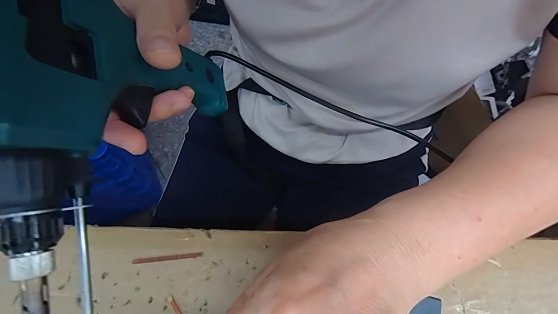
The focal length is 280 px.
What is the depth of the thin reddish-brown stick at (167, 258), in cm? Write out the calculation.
Opposite edges: (131, 261), (202, 254)
Physical size: about 4.9 cm
Size in the image = sqrt((202 - 131)^2 + (261 - 254)^2) = 71 px
Distance from the camera = focal length * physical size / size in the image = 280 * 4.9 / 71 = 19.3 cm
